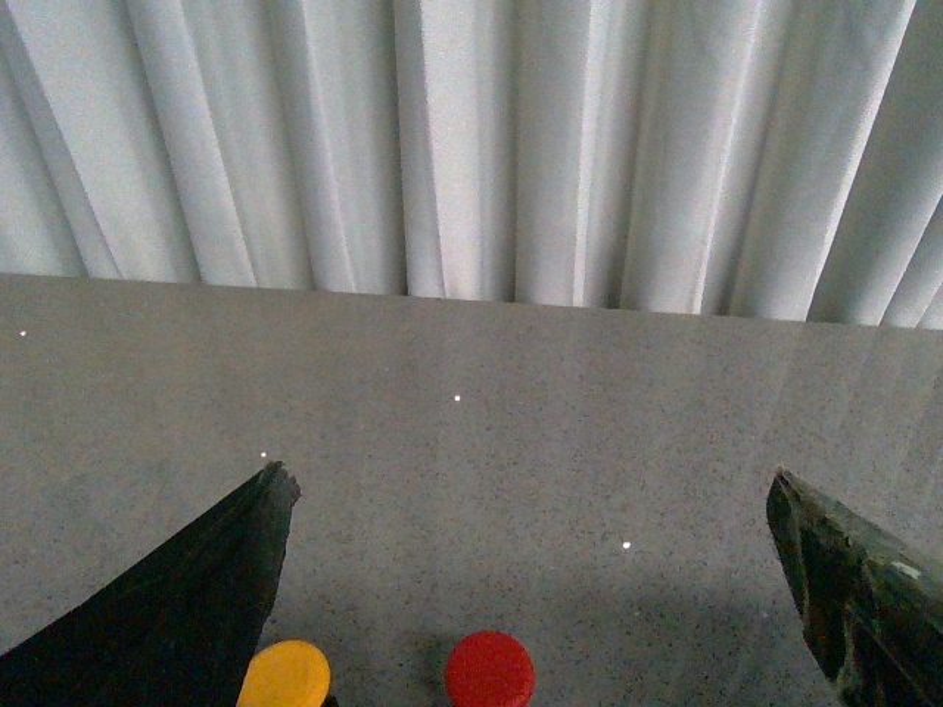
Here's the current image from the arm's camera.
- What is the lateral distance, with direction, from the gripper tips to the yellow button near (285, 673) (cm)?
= left: 8.7
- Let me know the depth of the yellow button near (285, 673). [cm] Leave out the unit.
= 24.4
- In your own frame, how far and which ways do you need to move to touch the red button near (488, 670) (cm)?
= left: 0.2, down: 16.4 and forward: 6.9
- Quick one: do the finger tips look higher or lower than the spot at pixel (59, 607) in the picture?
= higher
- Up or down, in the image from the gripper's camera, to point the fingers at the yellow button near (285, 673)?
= down
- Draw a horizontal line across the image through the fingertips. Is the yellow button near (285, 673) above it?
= no
